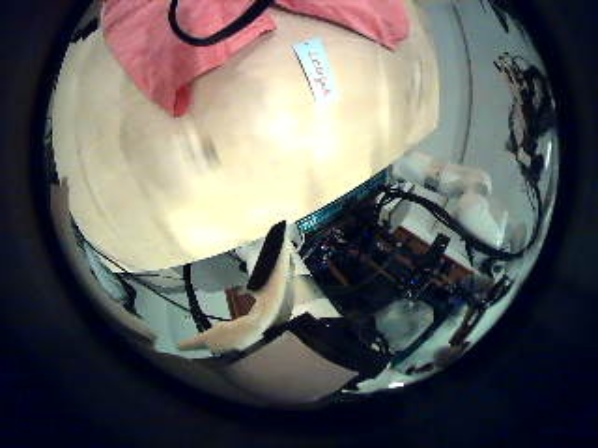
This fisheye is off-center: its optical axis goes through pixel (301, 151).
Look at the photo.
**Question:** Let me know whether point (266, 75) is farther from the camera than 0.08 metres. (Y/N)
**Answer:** Y

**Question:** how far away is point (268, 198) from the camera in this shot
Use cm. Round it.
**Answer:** 19 centimetres

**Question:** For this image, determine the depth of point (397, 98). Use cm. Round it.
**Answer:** 27 centimetres

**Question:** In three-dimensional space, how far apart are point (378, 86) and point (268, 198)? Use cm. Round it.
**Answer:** 27 centimetres

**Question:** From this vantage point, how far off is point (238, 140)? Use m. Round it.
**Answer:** 0.15 metres

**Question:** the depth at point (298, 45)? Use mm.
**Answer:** 147 millimetres

